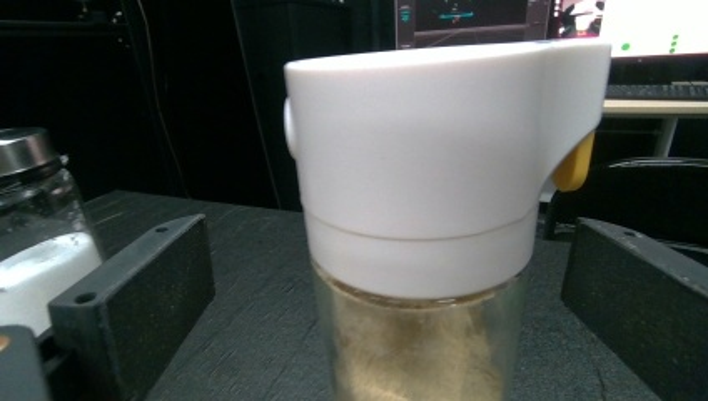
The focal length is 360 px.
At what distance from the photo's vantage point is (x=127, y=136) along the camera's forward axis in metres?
1.298

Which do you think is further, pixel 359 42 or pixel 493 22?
pixel 359 42

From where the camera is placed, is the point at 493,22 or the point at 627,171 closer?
the point at 627,171

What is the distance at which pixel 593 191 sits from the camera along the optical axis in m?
0.672

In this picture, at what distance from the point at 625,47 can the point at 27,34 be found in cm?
210.5

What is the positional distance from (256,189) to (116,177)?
1.610 ft

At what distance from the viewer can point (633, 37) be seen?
1.472 metres

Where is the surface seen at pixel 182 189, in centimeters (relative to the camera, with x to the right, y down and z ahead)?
(-63.9, -4.6, 136.1)

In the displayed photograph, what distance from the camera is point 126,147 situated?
1.298 meters

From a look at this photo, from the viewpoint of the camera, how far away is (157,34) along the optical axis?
3.733 feet

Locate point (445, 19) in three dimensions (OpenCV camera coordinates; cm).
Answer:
(45.6, -90.1, 178.0)

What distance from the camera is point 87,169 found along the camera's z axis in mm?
1185

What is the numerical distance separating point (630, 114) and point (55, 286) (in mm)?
1487

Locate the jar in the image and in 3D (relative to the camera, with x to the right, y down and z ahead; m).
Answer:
(34, 226), at (-0.140, 0.011, 0.158)

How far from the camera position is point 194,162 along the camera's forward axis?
4.282ft

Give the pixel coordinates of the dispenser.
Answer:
(421, 243)

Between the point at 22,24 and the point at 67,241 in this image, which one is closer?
the point at 67,241

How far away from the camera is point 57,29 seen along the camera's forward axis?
106.6 cm

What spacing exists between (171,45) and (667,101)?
1.611m
